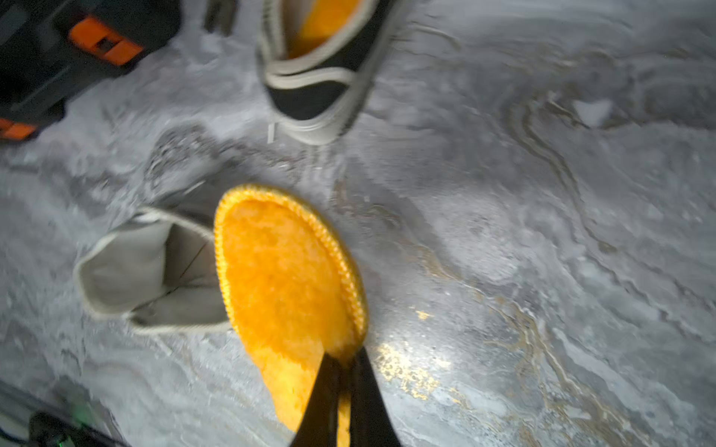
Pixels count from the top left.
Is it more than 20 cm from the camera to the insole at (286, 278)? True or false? false
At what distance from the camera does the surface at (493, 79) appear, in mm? around 199 mm
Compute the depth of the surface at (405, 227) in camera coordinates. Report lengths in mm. around 219 mm
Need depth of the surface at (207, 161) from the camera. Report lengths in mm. around 278 mm
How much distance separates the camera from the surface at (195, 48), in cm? around 28.2 cm
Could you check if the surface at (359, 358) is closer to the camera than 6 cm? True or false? false
